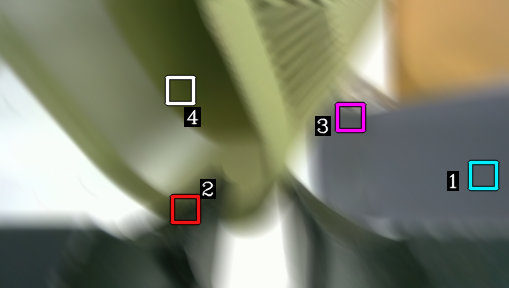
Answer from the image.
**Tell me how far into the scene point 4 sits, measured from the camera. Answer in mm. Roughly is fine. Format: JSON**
{"result_mm": 215}

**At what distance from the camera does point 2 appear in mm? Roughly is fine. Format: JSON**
{"result_mm": 92}

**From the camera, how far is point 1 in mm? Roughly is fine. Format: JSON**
{"result_mm": 330}

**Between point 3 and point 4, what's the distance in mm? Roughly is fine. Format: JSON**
{"result_mm": 356}

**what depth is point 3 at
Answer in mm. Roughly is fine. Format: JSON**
{"result_mm": 482}

